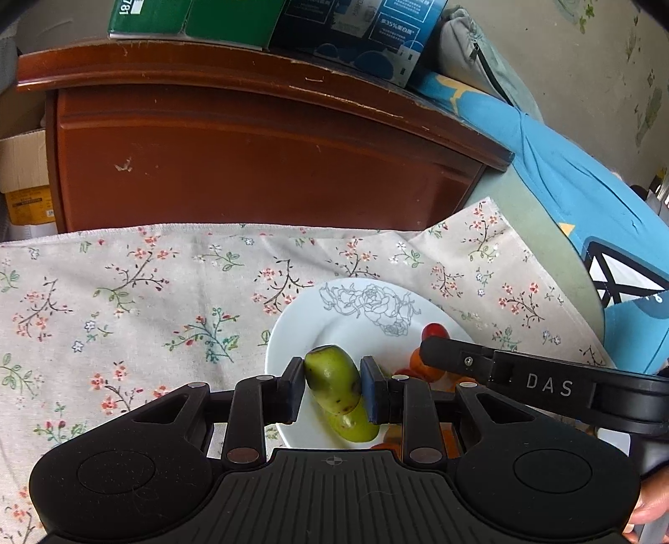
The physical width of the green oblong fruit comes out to 24mm.
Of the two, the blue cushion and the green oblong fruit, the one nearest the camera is the green oblong fruit.
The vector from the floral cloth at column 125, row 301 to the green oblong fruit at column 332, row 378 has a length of 160mm.
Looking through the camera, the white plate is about 229mm away.
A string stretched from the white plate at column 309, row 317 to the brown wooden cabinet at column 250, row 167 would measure 130mm.
